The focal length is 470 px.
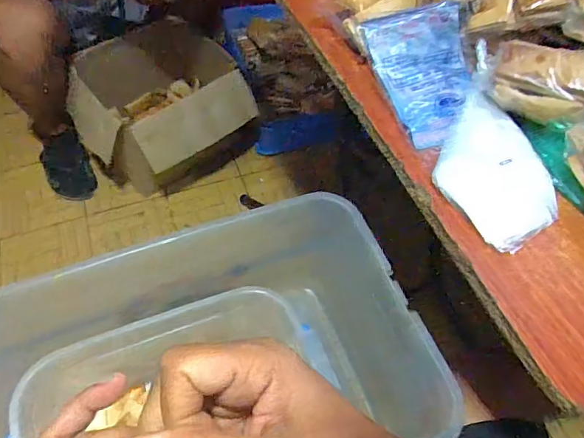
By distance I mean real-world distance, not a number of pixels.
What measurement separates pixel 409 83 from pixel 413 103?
24 mm

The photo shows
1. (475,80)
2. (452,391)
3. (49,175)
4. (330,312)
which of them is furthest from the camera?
(49,175)

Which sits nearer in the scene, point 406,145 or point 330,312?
point 406,145

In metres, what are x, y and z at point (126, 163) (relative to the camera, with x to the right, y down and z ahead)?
(-0.427, -0.143, 1.216)

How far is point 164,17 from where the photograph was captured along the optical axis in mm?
1248

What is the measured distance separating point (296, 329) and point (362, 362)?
173 millimetres

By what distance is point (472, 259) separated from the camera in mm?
374

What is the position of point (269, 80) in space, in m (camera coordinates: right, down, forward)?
(-0.066, -0.400, 1.353)

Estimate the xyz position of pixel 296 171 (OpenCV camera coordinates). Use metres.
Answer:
(0.011, -0.127, 1.263)

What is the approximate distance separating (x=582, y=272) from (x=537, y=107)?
0.464 ft

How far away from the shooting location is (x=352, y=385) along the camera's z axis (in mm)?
740

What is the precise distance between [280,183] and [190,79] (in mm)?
396

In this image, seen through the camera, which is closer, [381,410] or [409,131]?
[409,131]

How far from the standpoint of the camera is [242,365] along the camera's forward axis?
0.639ft

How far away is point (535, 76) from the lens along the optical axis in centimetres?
40.8

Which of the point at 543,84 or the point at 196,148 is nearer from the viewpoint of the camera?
the point at 543,84

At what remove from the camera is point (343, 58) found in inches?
19.83

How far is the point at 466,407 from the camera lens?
500 millimetres

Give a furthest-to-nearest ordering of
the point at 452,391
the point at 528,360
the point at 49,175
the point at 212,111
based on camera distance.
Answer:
the point at 49,175 → the point at 212,111 → the point at 452,391 → the point at 528,360

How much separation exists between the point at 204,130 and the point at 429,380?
76.8 centimetres

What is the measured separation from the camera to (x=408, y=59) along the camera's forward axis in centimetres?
46.8

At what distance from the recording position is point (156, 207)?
48.04 inches

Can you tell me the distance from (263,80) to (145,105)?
342 mm
